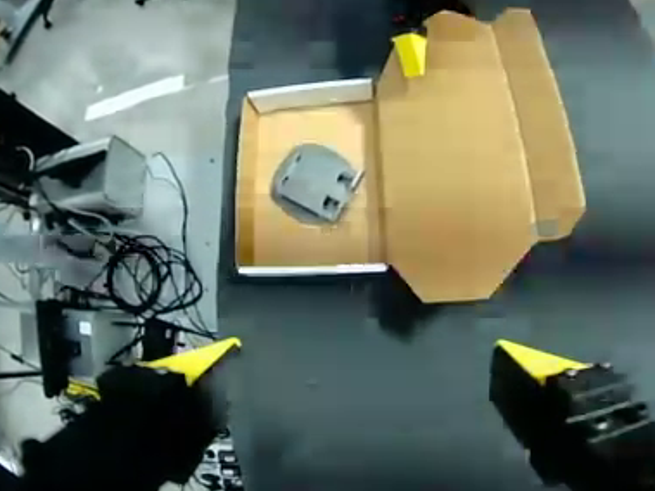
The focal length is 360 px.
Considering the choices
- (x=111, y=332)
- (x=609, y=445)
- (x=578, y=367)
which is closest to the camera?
(x=609, y=445)

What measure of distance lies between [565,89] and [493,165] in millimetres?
222

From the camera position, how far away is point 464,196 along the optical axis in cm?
29.8

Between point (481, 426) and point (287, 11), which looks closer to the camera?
point (481, 426)

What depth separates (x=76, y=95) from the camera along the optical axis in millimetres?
1453

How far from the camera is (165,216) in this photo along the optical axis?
3.722ft

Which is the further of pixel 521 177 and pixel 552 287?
pixel 552 287

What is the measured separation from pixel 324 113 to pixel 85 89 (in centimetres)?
176.8

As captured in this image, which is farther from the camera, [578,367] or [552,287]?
[552,287]

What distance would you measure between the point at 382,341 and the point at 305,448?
0.483ft

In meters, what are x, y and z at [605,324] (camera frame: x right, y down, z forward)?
(0.313, 0.100, 0.319)

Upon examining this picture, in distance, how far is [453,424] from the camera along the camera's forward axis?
0.33 meters

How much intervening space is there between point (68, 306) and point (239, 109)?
98.4 cm

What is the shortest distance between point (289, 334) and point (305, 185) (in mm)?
154

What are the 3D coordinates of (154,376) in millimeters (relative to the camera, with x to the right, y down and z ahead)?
(-44, 34, 80)

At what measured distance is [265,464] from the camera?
34.9 cm

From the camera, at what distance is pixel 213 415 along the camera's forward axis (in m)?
0.09

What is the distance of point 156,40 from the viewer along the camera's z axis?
1.42m

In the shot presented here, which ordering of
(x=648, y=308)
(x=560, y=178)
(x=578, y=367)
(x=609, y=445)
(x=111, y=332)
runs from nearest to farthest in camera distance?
(x=609, y=445), (x=578, y=367), (x=560, y=178), (x=648, y=308), (x=111, y=332)

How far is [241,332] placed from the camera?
1.228 feet

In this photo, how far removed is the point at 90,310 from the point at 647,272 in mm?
1327

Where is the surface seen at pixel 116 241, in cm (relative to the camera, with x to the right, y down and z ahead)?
(-72.8, 0.2, 109.8)

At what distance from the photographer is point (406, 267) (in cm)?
31.1
